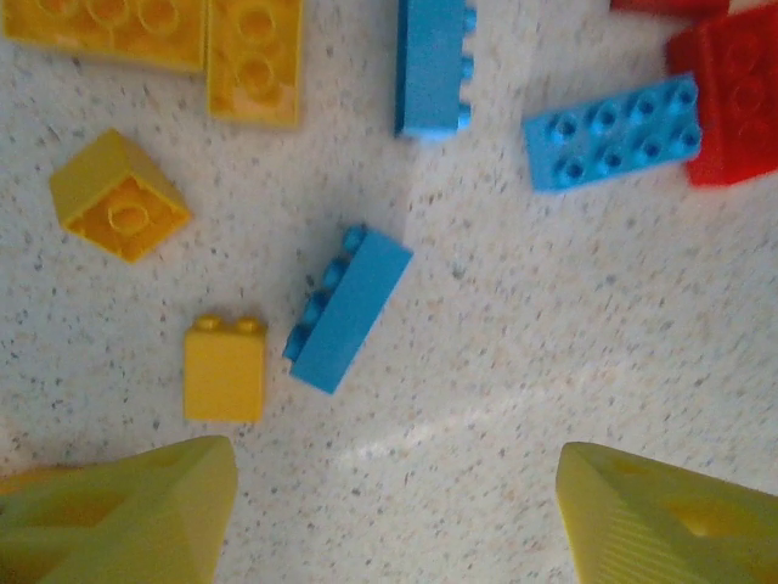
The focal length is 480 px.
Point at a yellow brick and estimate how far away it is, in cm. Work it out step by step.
Position in the image: (223, 353)
Endpoints: (222, 420), (225, 324)
Size in the image = √((225 - 222)² + (420 - 324)²) = 96 px
Physical size ≈ 4.0 cm
Distance from the camera = focal length · physical size / size in the image = 480 · 4.0 / 96 = 20.0 cm
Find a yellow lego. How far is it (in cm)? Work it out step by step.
Position in the image: (114, 200)
Endpoints: (76, 233), (157, 168)
Size in the image = √((157 - 76)² + (233 - 168)²) = 104 px
Physical size ≈ 3.8 cm
Distance from the camera = focal length · physical size / size in the image = 480 · 3.8 / 104 = 17.5 cm
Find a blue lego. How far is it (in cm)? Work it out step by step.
Position in the image: (644, 128)
Endpoints: (529, 155), (697, 114)
Size in the image = √((697 - 529)² + (155 - 114)²) = 173 px
Physical size ≈ 6.6 cm
Distance from the camera = focal length · physical size / size in the image = 480 · 6.6 / 173 = 18.3 cm
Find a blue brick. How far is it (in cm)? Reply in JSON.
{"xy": [433, 67], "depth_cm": 16.1}
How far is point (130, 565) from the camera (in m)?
0.059
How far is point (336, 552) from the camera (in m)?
0.232
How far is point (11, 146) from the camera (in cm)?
18.1
